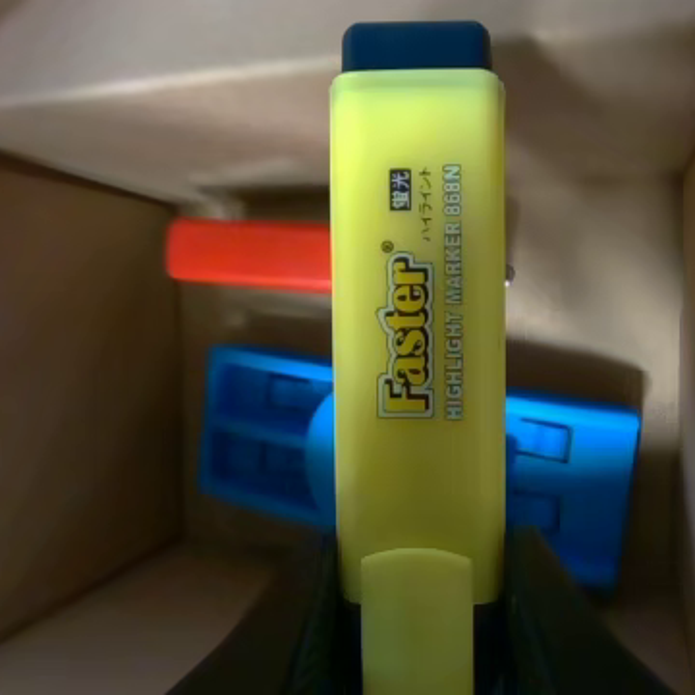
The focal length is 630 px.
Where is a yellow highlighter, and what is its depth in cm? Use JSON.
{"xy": [417, 97], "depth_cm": 7.6}
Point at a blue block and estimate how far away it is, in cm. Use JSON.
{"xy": [572, 441], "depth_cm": 18.3}
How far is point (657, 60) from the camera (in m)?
0.111
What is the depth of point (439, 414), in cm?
7.6
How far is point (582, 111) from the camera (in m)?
0.138
